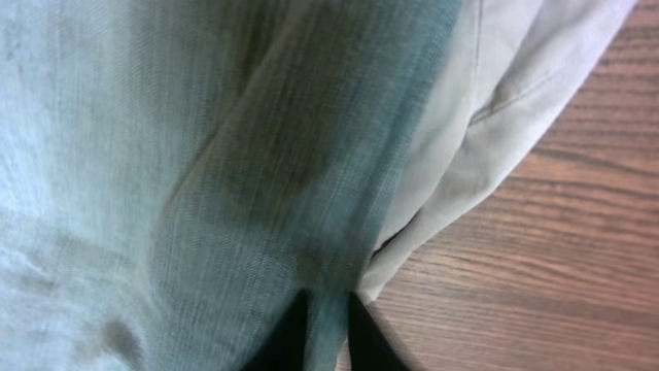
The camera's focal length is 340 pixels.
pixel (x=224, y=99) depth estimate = 9.7 centimetres
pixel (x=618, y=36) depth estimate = 11.7 centimetres
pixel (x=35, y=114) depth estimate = 9.9 centimetres
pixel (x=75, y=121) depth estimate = 10.0 centimetres
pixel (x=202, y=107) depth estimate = 9.8 centimetres
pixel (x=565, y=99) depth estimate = 10.1 centimetres
